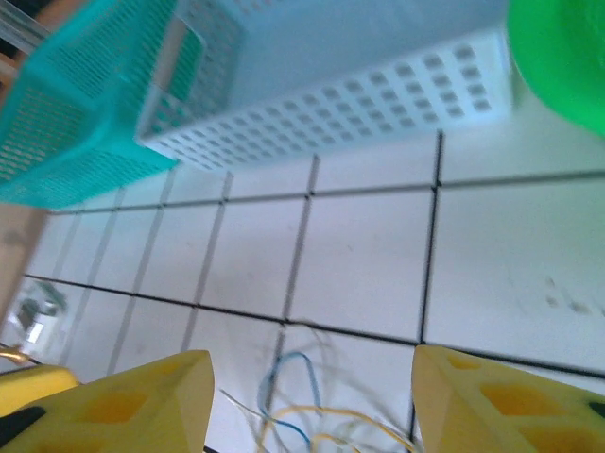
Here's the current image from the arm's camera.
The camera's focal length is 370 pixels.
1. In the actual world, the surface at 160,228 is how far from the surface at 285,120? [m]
My estimate is 0.22 m.
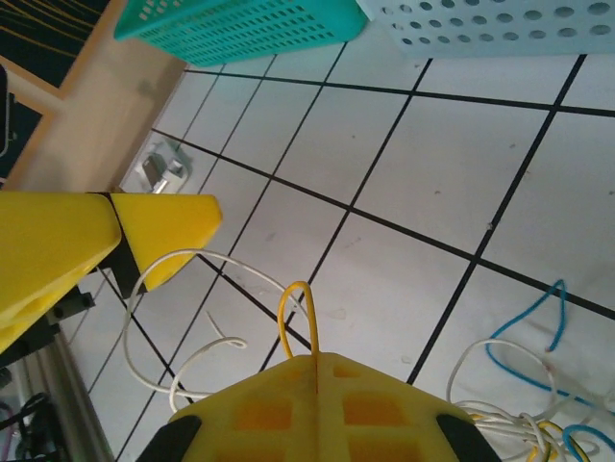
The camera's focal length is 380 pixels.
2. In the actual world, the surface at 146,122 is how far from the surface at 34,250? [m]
My estimate is 0.59 m.
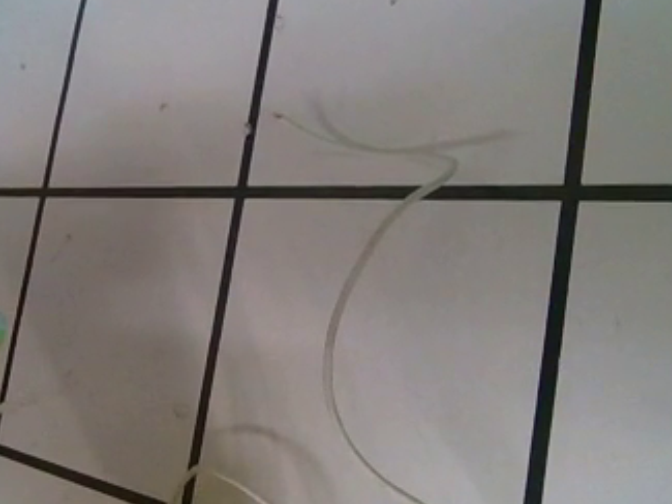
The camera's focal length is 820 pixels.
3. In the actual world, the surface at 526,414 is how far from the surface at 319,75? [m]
My estimate is 0.12 m.
